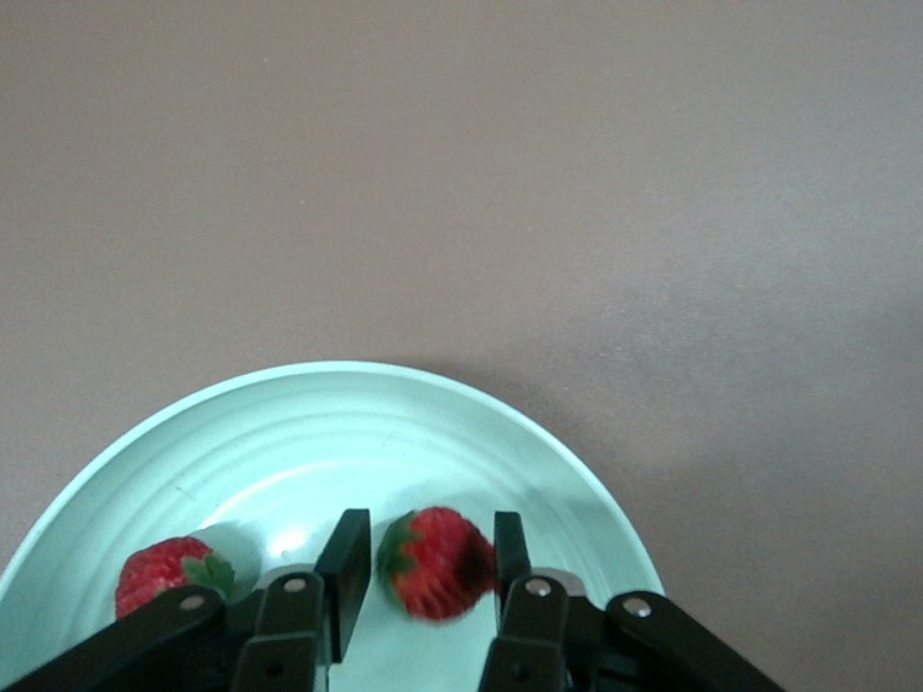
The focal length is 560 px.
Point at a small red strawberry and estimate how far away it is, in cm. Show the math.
Location: (434, 561)
Endpoints: (397, 519), (472, 606)
Span in pixels = √((472 - 397)² + (606 - 519)²) = 115 px
Physical span ≈ 3.2 cm
Distance = focal length × physical span / span in pixels = 560 × 3.2 / 115 = 15.6 cm
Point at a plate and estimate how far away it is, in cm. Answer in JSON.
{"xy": [254, 462], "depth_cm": 18.0}
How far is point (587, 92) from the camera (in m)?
0.217
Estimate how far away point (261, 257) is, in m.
0.199
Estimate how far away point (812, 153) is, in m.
0.218
